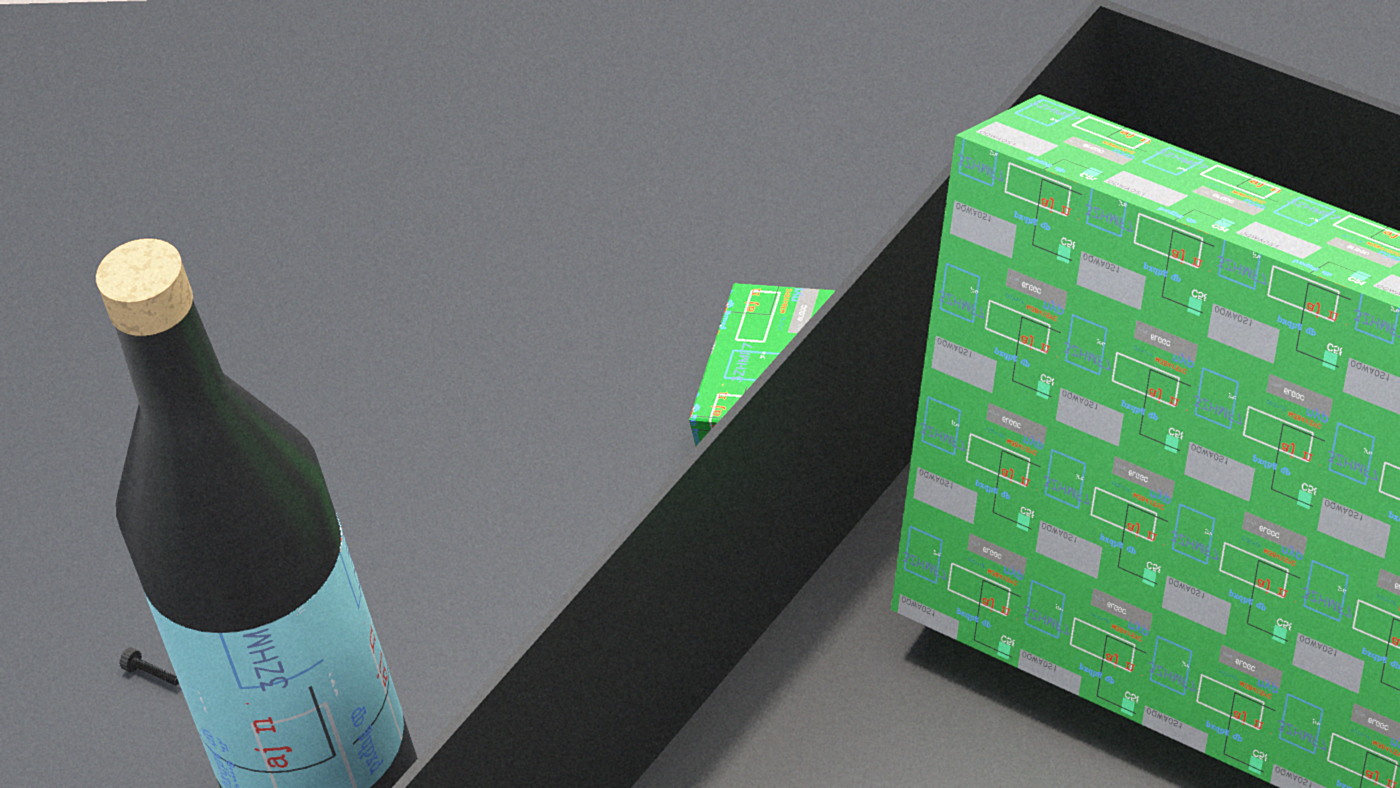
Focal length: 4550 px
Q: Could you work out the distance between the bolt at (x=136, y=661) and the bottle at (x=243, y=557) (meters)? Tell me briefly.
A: It comes to 0.23 m.
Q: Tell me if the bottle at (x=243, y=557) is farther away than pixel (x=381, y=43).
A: no
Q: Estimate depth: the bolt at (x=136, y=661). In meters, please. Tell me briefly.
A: Depth: 1.84 m.
